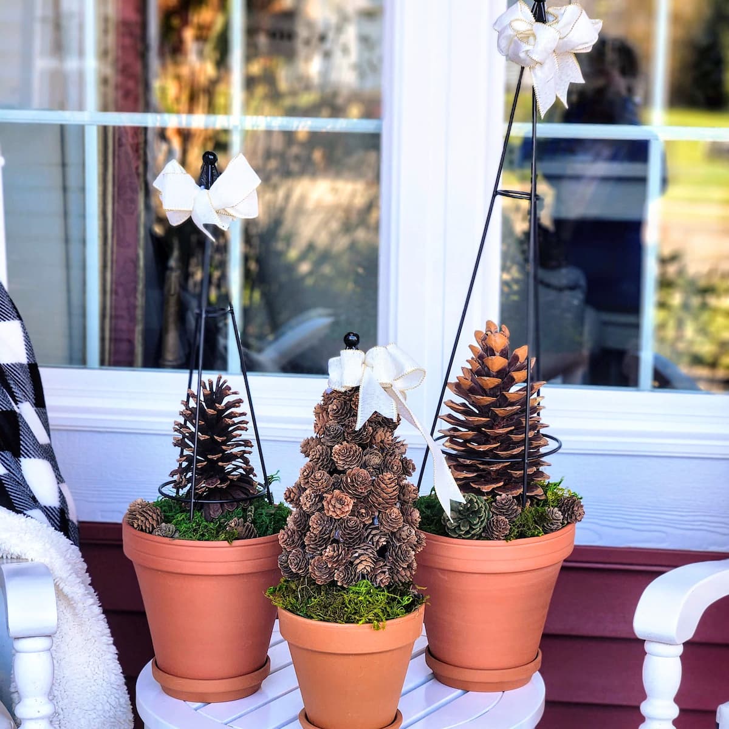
Q1. Is the breadth of the large pine cone at <495, 419> smaller than 6 centimetres?
A. Yes B. No
A1. B

Q2. Say the depth of the large pine cone at <495, 419>.
A. 89 centimetres B. 143 centimetres C. 55 centimetres
A2. B

Q3. What's the real length of the pine cone cluster at <351, 502>, longest dimension?
A. 19 centimetres B. 11 centimetres
A3. A

Q4. To grasp the pine cone cluster at <351, 502>, what opening width is needed?
A. 7 centimetres B. 12 centimetres
A4. B

Q5. Estimate the small pine cone on moss at <467, 517>'s real width, not how big it looks in the image.
A. 8 centimetres B. 5 centimetres
A5. B

Q6. Give me a length estimate for the large pine cone at <495, 419>.
A. 12 centimetres B. 19 centimetres
A6. B

Q7. what length is the white ribbon bow at <390, 400>
A. 18 centimetres B. 8 centimetres
A7. A

Q8. 4 centimetres: is the white ribbon bow at <390, 400> wider than that?
A. Yes B. No
A8. A

